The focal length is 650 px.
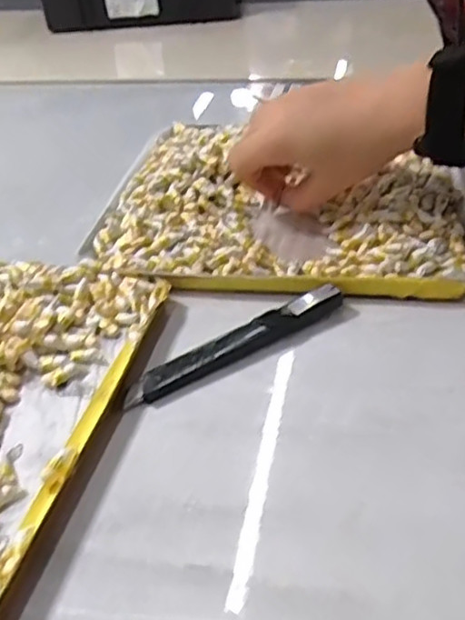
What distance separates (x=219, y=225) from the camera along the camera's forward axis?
415 millimetres

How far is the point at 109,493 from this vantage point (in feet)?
0.878

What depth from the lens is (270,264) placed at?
1.268 ft

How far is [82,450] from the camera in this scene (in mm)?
283

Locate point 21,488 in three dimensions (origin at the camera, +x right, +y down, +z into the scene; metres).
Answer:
(-0.087, 0.073, 0.267)

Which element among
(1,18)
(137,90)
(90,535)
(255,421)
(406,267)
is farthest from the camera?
(1,18)

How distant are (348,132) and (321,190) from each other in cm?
4.7

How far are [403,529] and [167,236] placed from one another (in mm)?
220

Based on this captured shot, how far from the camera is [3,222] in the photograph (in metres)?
0.463

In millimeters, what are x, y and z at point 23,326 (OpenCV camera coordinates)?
(-108, 9, 334)

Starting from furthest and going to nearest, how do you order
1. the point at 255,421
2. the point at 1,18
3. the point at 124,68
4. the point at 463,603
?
the point at 1,18 > the point at 124,68 > the point at 255,421 > the point at 463,603

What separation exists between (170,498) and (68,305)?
14.4 cm

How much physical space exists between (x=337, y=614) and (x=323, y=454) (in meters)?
0.068

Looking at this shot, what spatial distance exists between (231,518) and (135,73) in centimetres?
82.1

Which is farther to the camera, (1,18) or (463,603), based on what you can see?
(1,18)

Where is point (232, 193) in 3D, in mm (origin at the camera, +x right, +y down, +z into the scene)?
(0, -81, 455)

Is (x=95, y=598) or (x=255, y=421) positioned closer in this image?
(x=95, y=598)

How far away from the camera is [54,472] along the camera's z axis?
0.269 metres

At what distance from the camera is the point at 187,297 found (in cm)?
37.8

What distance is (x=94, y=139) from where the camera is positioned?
1.918 feet

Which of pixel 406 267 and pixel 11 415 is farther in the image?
pixel 406 267

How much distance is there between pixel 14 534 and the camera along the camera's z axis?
248mm

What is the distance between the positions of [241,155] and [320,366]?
158 millimetres
